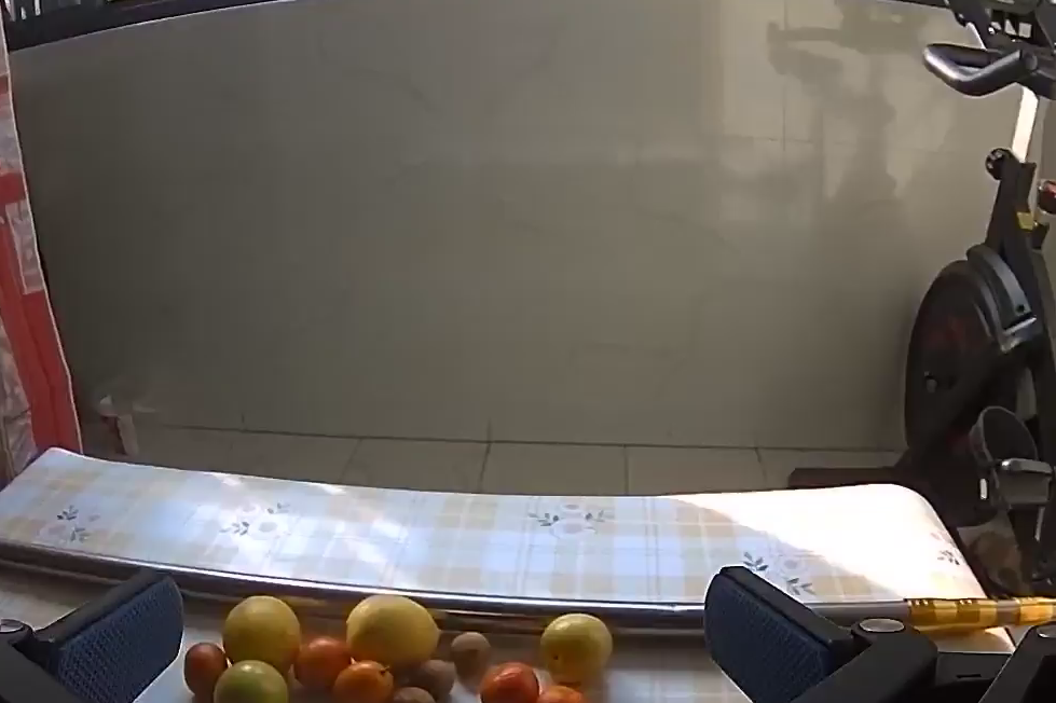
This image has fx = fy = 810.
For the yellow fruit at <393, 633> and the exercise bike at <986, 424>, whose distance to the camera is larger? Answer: The exercise bike
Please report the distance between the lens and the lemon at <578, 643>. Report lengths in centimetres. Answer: Roughly 50.3 cm
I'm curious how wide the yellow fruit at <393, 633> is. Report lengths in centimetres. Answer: Roughly 6.2 cm
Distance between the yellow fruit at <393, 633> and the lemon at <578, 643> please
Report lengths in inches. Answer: Roughly 4.8 in
